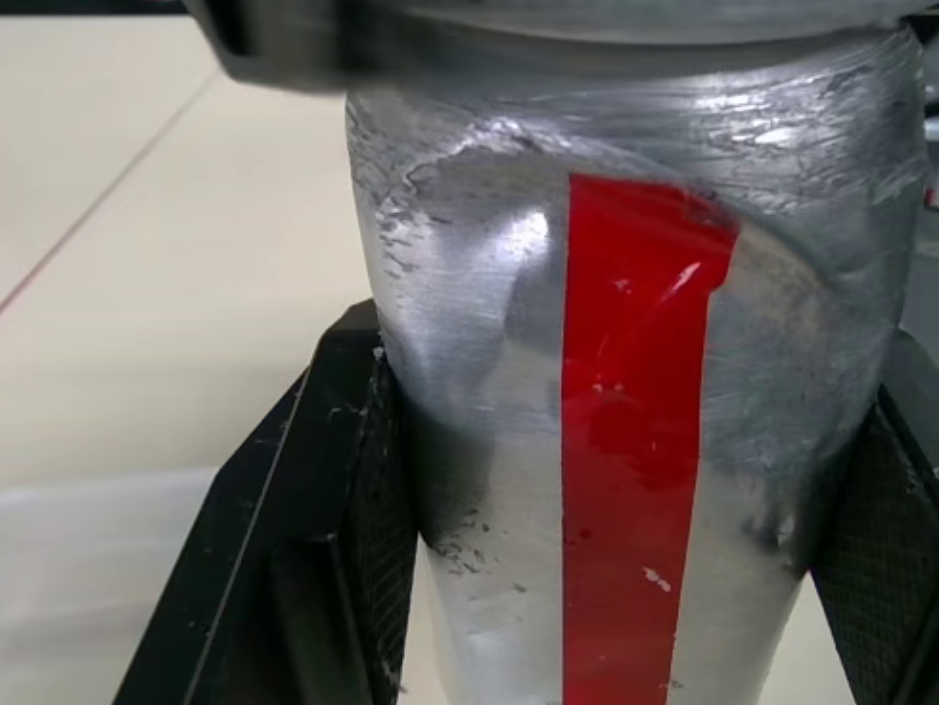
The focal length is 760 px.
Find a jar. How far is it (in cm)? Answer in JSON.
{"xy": [629, 424], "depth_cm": 6.1}
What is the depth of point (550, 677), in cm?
8.0
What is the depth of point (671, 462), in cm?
6.2
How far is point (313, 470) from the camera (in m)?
0.063
